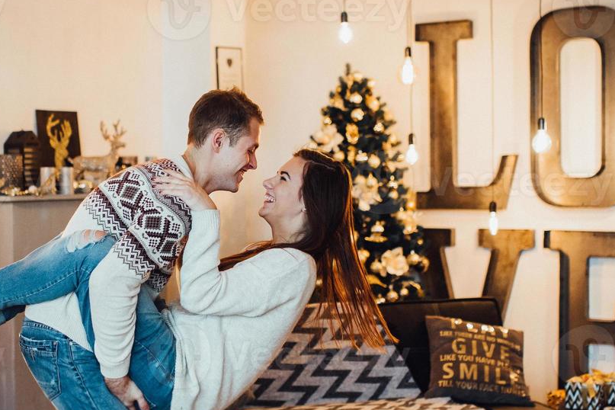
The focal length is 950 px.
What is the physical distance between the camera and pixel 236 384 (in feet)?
9.06

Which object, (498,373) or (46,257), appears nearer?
(46,257)

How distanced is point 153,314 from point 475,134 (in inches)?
143

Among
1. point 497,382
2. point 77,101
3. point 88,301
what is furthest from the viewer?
point 77,101

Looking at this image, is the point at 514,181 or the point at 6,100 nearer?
the point at 6,100

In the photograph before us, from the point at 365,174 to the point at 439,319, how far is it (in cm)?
125

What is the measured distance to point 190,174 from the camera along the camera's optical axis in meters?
2.73

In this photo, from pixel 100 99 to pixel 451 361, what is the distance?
8.13ft

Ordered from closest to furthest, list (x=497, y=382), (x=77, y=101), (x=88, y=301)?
(x=88, y=301), (x=497, y=382), (x=77, y=101)

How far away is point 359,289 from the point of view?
327 centimetres

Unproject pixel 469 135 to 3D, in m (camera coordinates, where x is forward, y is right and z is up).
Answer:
(5.94, 0.99, 0.43)

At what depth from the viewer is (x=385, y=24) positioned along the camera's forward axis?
613cm

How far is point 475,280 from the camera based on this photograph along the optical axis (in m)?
5.94

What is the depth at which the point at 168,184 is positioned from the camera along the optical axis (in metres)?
2.59

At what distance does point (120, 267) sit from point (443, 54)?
12.8 ft

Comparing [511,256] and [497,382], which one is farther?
[511,256]

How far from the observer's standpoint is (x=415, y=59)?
6036 mm

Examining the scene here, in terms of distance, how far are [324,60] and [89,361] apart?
13.2ft

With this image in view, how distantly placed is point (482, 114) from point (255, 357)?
3.51m

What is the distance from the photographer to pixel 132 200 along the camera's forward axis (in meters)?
2.55

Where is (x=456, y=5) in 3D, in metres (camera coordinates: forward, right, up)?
(5.95, 0.91, 1.23)

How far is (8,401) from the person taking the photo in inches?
177

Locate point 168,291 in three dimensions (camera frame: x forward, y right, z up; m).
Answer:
(5.21, -0.76, -0.48)
